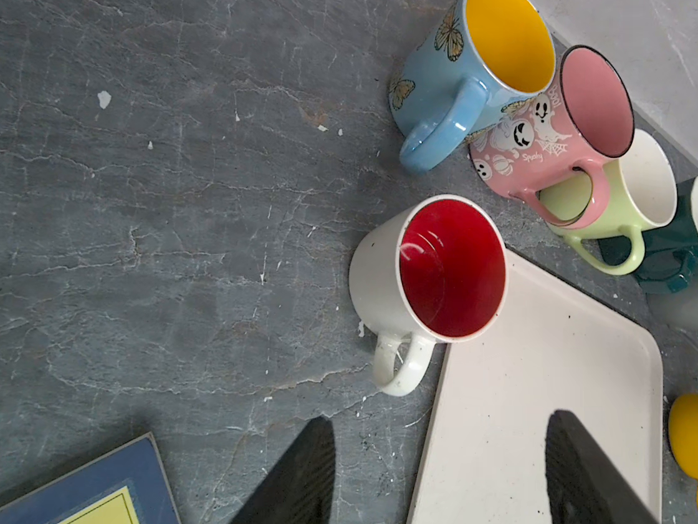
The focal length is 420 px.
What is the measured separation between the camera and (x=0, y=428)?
0.244m

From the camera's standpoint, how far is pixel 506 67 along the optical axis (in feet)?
0.975

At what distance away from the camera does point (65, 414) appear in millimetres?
252

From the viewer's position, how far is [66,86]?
0.273m

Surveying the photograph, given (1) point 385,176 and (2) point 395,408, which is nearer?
(2) point 395,408

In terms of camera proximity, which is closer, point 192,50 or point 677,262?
point 192,50

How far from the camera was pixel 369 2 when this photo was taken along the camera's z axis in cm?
35.5

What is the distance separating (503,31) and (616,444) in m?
0.365

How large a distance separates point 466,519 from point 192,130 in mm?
312

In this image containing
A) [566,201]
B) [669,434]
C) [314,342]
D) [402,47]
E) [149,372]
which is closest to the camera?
[149,372]

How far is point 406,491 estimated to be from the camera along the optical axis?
30.3 centimetres

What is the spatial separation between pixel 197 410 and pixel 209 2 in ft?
0.827

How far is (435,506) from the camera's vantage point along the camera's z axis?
1.000ft

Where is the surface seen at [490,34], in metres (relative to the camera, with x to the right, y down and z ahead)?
(0.108, -0.164, 0.292)

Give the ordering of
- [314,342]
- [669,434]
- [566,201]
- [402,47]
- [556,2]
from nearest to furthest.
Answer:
1. [314,342]
2. [566,201]
3. [402,47]
4. [669,434]
5. [556,2]

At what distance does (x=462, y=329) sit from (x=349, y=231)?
0.355 ft

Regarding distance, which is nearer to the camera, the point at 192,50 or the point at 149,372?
the point at 149,372

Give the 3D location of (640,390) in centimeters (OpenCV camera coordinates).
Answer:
(30.2, 12.7, 39.8)

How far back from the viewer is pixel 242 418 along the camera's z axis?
0.277 metres

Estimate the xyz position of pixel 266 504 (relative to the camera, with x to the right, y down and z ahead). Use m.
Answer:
(-0.012, 0.037, 0.079)

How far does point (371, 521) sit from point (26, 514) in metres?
0.173

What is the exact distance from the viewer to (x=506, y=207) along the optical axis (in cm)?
37.6

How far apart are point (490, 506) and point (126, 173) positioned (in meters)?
0.323
